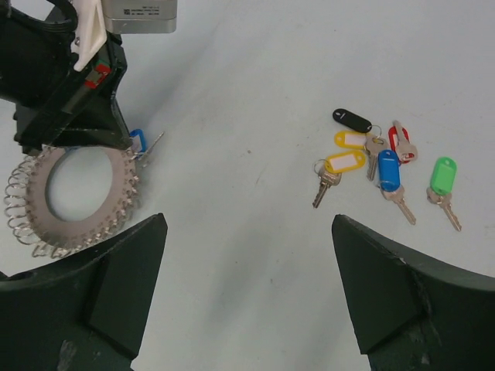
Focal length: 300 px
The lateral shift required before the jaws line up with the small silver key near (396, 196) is 6.3 inches to the right.
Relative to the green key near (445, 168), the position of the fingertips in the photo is lower.
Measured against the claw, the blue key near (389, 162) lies right.
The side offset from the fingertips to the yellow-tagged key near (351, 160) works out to 4.5 inches to the right.
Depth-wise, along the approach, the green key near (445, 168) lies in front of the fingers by 5.8 inches.
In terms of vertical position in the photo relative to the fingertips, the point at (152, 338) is further down.
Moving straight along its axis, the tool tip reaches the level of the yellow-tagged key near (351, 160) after 6.2 inches.
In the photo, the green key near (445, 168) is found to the right of the gripper.
